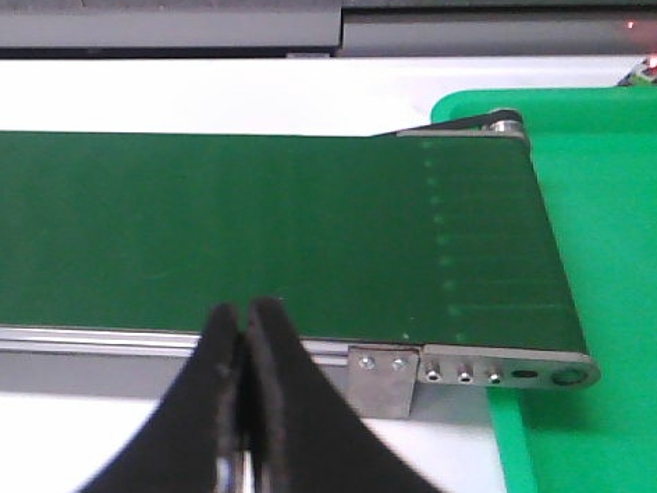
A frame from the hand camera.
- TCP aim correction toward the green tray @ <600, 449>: right 18.0 cm and down 18.8 cm
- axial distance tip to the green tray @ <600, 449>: 18.4 cm
